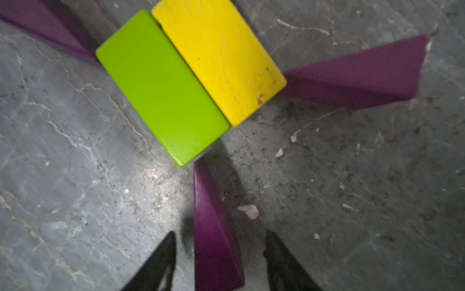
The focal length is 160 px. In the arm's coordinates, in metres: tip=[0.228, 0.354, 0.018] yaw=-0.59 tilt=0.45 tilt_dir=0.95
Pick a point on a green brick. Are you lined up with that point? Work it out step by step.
Green brick: pixel (143, 62)
Where the gripper would land: (225, 238)
Error right in the picture ≈ -0.035 m
Error up in the picture ≈ 0.083 m
Picture right, in the arm's axes = (cos(yaw), sin(yaw)) = (cos(-0.59), sin(-0.59)) = (0.831, -0.556)
Picture up, in the arm's axes = (-sin(yaw), cos(yaw)) = (0.556, 0.831)
Move = error right * picture right + error up * picture up = -0.035 * (0.831, -0.556) + 0.083 * (0.556, 0.831) = (0.017, 0.088) m
Target = tip + move = (0.228, 0.354) + (0.017, 0.088) = (0.245, 0.442) m
Length of the move = sqrt(0.017^2 + 0.088^2) = 0.090 m
Lined up (within 0.02 m)? 0.090 >= 0.02, so no
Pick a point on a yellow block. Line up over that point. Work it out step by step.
Yellow block: pixel (212, 36)
Where the gripper would land: (225, 238)
Error right in the picture ≈ -0.007 m
Error up in the picture ≈ 0.094 m
Picture right, in the arm's axes = (cos(yaw), sin(yaw)) = (cos(-0.59), sin(-0.59)) = (0.831, -0.556)
Picture up, in the arm's axes = (-sin(yaw), cos(yaw)) = (0.556, 0.831)
Move = error right * picture right + error up * picture up = -0.007 * (0.831, -0.556) + 0.094 * (0.556, 0.831) = (0.046, 0.082) m
Target = tip + move = (0.228, 0.354) + (0.046, 0.082) = (0.274, 0.436) m
Length of the move = sqrt(0.046^2 + 0.082^2) = 0.094 m
Lined up to begin with (within 0.02 m)? 0.094 >= 0.02, so no
